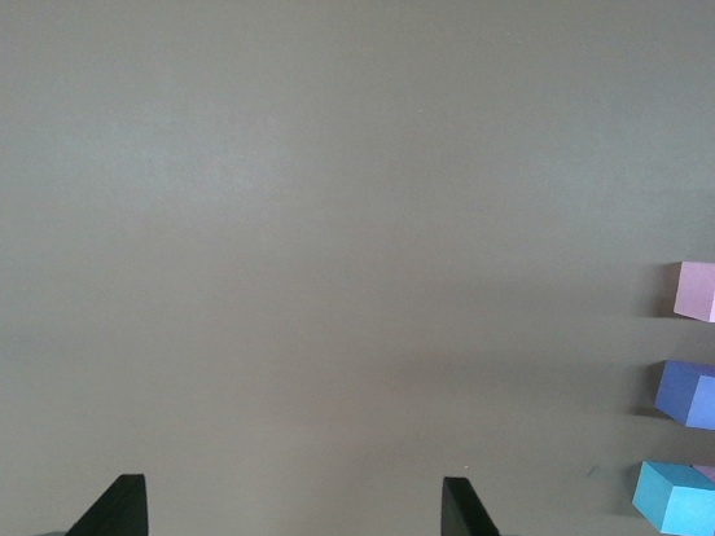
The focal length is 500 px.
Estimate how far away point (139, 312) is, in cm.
61.0
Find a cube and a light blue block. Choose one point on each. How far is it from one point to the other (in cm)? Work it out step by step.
Cube: at (705, 297), depth ≈ 52.0 cm
Light blue block: at (676, 497), depth ≈ 55.9 cm
Difference across the image ≈ 22.4 cm
Depth difference = 55.9 − 52.0 = 3.9 cm
Distance = √(difference across the image² + depth difference²) = √(22.4² + 3.9²) = 22.7 cm
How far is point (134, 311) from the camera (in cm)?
61.0
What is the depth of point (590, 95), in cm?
53.8
